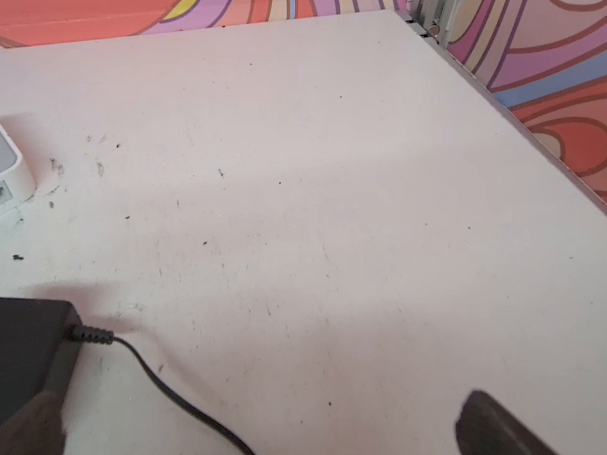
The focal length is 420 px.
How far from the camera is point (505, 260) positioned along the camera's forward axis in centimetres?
22.8

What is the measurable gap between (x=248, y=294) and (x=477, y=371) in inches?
3.98

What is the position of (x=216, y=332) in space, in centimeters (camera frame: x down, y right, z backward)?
(4.3, -4.0, -18.6)

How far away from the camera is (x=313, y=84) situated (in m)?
0.31

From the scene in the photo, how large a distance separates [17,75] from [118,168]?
0.466ft

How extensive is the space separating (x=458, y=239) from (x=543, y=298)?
0.04 meters

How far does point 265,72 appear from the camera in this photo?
31.9 cm

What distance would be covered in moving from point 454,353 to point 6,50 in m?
0.38

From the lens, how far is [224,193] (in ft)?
0.78

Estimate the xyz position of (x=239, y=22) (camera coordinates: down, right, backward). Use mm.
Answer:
(-195, -66, -399)

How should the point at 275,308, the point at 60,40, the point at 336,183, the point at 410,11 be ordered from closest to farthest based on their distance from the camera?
1. the point at 275,308
2. the point at 336,183
3. the point at 60,40
4. the point at 410,11

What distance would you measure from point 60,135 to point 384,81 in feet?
0.78

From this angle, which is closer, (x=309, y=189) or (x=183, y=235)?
(x=183, y=235)

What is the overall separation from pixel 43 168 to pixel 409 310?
219mm

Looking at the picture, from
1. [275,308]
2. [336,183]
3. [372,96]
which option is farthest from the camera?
[372,96]

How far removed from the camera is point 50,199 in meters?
0.22

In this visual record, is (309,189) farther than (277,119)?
No

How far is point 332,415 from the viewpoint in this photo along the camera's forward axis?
0.17 meters

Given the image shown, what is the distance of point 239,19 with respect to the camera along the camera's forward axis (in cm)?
39.7

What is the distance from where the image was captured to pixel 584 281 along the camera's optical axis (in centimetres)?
22.4

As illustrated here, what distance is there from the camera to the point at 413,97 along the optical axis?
0.31 m

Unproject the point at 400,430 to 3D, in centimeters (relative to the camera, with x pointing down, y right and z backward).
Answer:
(7.0, 3.5, -17.2)

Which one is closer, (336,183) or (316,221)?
(316,221)
